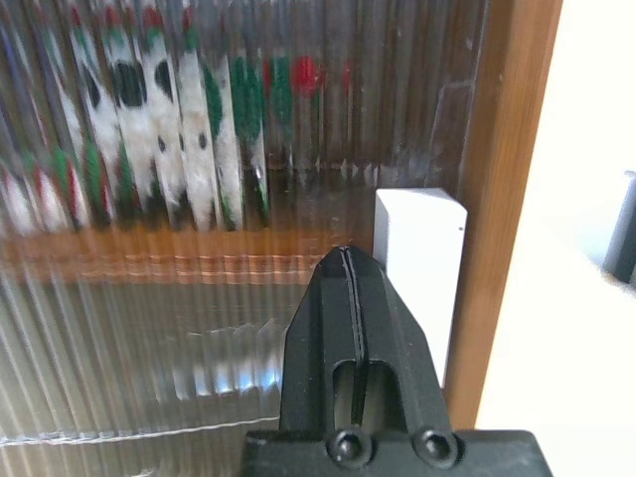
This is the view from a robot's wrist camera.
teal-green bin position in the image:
No teal-green bin visible.
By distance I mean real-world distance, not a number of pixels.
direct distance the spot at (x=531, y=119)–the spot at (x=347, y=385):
6.7 centimeters.
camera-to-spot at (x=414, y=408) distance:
6.1 centimeters.
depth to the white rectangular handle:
9.3 centimeters.
